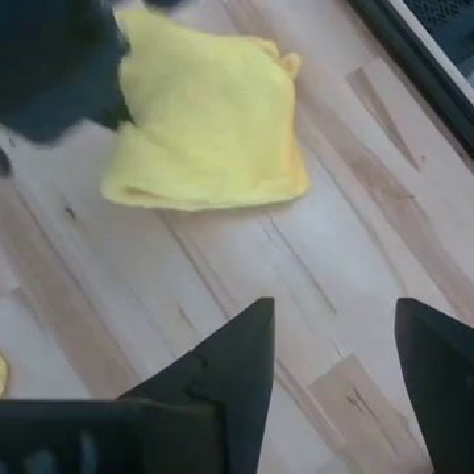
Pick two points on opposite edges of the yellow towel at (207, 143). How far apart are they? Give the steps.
Actual size: about 13.7 cm
Endpoints: (202, 209), (217, 35)
Size in pixels = sqrt((217 - 202)^2 + (209 - 35)^2) = 175 px
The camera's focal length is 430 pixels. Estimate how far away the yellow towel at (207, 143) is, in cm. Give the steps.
Depth = focal length * actual size / size in pixels = 430 * 13.7 / 175 = 33.7 cm
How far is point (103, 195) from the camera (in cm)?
33.6
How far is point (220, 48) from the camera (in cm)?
33.4
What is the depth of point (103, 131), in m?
0.345
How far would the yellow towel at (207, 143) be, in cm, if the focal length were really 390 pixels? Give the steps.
Depth = focal length * actual size / size in pixels = 390 * 13.7 / 175 = 30.5 cm
